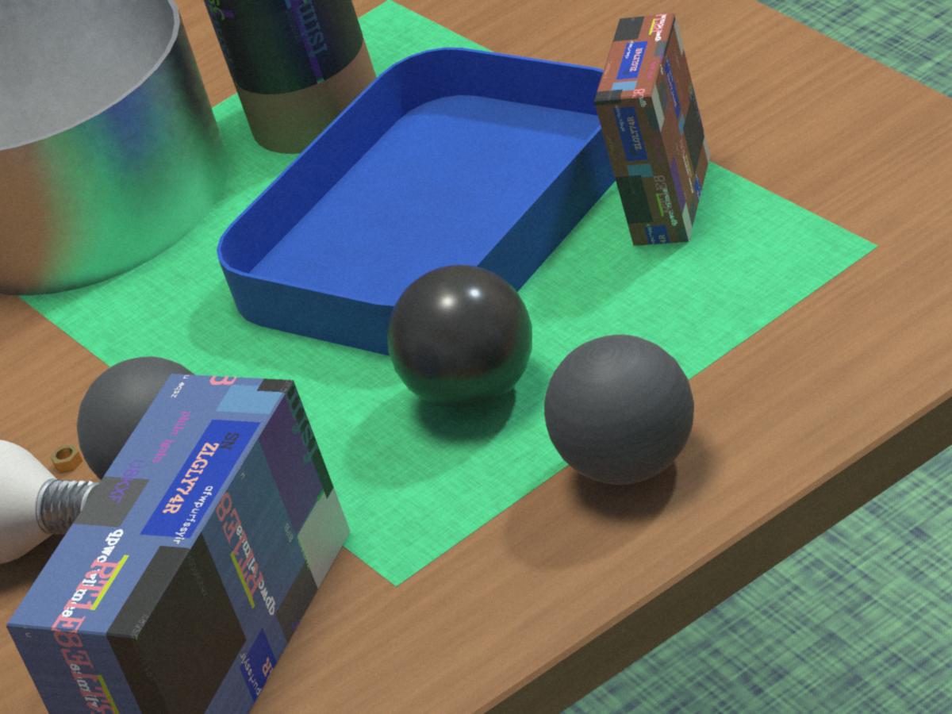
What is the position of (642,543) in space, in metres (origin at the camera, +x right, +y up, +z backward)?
(0.073, -0.082, -1.242)

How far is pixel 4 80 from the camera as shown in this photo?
1.61 m

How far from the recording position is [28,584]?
1328 millimetres

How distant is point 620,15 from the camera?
158.9 cm

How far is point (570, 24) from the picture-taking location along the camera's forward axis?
159.5 cm

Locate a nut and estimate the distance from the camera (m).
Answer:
(66, 458), 1.385 m

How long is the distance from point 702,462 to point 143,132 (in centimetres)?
38.1

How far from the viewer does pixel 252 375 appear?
1.41m

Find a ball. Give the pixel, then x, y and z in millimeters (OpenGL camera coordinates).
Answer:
[619,409], at (62, -23, -1231)

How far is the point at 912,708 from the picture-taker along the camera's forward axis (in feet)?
7.00

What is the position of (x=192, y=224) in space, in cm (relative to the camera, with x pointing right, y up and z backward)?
(-15.2, 7.1, -152.7)

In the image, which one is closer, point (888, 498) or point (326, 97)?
point (326, 97)

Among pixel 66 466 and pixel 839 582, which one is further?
pixel 839 582

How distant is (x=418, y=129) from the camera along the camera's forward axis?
1543mm

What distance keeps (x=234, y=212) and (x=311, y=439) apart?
0.984ft

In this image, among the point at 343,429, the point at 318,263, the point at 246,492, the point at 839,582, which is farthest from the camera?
the point at 839,582

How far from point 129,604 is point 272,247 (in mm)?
374

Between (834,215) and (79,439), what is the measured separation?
382 millimetres

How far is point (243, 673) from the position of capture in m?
1.21
